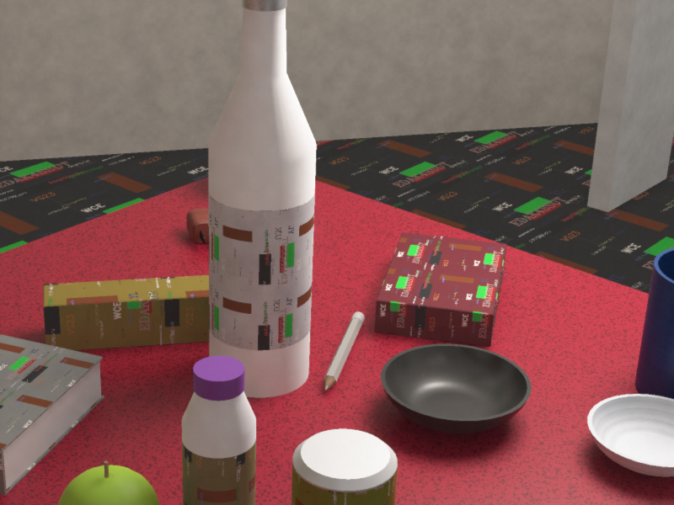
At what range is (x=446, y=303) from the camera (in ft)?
3.363

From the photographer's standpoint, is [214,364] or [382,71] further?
[382,71]

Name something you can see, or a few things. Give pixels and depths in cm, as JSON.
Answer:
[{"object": "pencil", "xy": [343, 350], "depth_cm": 99.1}, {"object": "bowl", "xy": [455, 387], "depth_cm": 95.6}]

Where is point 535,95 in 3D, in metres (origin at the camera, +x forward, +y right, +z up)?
(3.744, 0.584, 0.462)

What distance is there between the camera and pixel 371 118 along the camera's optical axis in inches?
142.64

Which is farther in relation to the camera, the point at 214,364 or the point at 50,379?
the point at 50,379

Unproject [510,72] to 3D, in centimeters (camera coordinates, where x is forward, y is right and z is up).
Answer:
(368.9, 50.2, 52.1)

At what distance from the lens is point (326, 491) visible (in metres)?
0.620

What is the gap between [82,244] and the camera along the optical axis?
1173mm

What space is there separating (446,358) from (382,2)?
8.647 ft

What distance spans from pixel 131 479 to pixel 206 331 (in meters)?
0.270

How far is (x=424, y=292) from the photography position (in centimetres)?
104.2

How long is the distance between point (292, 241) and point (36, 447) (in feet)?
0.734

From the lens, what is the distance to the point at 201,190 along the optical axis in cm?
130.3

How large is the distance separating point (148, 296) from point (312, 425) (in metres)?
0.178

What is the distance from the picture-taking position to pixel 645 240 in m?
3.055

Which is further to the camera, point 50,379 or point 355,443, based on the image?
point 50,379

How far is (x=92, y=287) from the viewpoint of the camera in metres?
1.003
